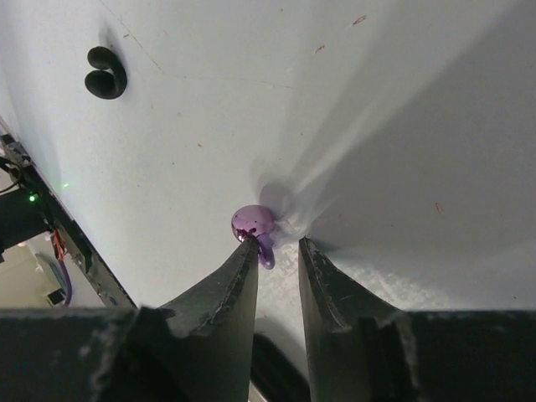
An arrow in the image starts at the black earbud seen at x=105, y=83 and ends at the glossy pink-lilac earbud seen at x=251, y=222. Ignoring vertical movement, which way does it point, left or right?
right

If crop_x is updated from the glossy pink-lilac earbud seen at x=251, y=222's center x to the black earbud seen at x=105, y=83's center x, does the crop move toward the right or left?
left

